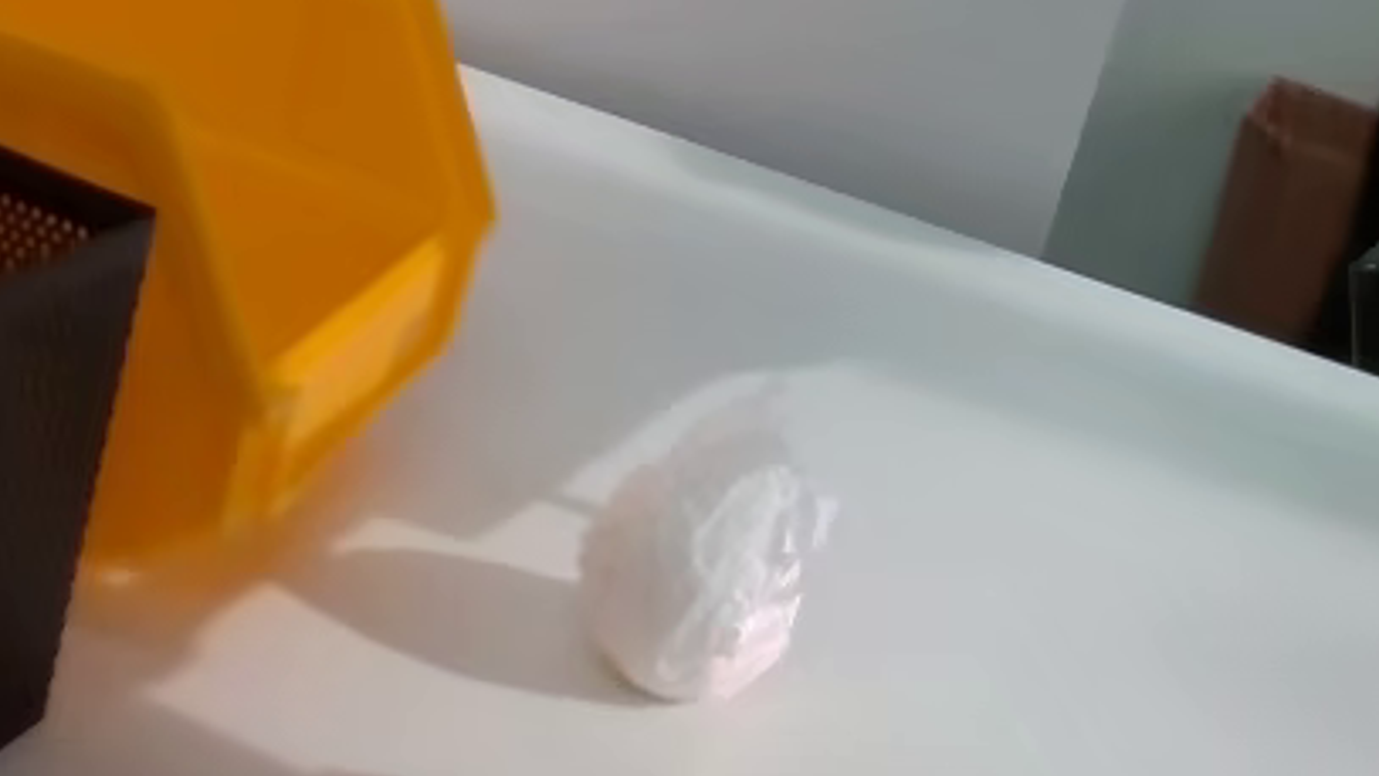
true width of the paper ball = 6.5 cm.
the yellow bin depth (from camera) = 53.7 cm.
